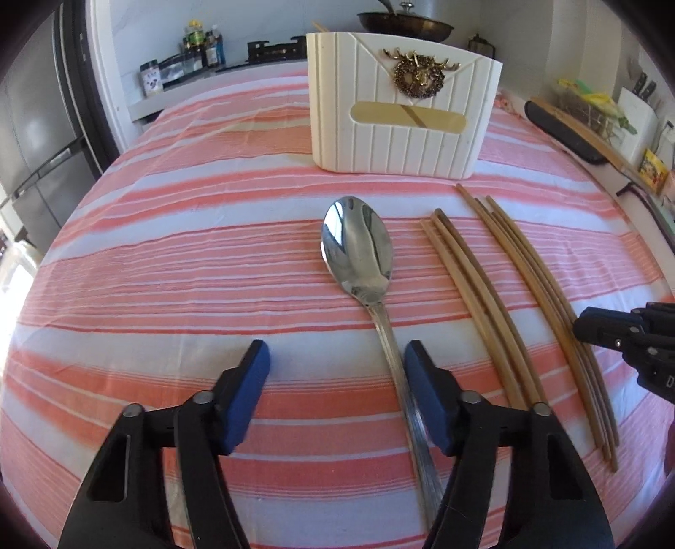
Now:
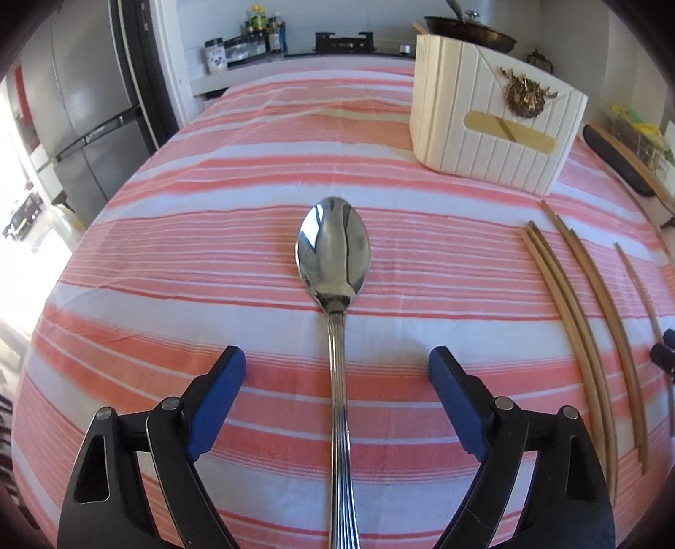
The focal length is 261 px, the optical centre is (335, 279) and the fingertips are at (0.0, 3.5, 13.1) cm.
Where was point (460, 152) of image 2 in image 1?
[354, 148]
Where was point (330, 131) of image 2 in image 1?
[234, 147]
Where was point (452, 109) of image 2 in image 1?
[336, 103]
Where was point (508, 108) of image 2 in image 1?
[400, 91]
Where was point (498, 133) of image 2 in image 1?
[395, 120]
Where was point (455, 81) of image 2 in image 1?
[335, 73]
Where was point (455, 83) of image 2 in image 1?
[335, 75]
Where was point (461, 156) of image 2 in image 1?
[355, 151]
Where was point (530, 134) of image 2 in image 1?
[433, 114]
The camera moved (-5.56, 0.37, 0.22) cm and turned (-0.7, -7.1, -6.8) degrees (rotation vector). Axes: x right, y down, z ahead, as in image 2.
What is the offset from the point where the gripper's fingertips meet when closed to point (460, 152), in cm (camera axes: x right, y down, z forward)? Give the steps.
Match in image 1: (354, 148)
Lens distortion: too large to triangulate
Depth ≈ 18.7 cm
Right of the camera ≈ 10.8 cm
Down from the camera ≈ -10.9 cm
From the fingertips = (right, down, depth) − fingertips = (10.8, -10.9, 18.7) − (0.0, 3.5, 13.1) = (10.8, -14.4, 5.6) cm
Between the fingers? no
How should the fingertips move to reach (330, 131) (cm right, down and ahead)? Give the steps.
Match in image 1: (234, 147)
Lens distortion: too large to triangulate
Depth ≈ 25.7 cm
Right of the camera ≈ -0.6 cm
Down from the camera ≈ -16.5 cm
From the fingertips = (right, down, depth) − fingertips = (-0.6, -16.5, 25.7) − (0.0, 3.5, 13.1) = (-0.6, -20.0, 12.6) cm
Between the fingers? no
